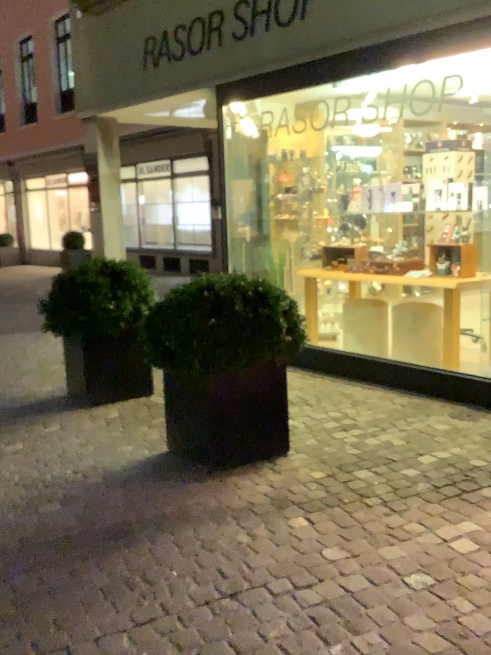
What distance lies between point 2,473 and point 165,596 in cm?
164

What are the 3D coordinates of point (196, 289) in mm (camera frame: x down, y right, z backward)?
(-190, -247, -3676)

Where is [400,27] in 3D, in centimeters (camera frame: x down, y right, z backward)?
(-192, 100, -461)

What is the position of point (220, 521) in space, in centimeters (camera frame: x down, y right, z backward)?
(81, -11, -310)

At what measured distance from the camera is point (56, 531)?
3.10 meters

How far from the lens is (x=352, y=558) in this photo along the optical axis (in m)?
2.70

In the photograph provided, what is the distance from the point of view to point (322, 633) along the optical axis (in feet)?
7.39

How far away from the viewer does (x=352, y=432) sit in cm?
416

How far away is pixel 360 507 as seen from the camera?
10.3 feet

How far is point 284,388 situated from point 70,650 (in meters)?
2.91

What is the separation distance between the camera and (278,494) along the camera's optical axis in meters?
3.35

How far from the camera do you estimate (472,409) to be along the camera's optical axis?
4.46 meters

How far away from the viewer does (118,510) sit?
327cm

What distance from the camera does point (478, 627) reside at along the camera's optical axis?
225 cm

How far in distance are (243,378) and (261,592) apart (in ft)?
4.44
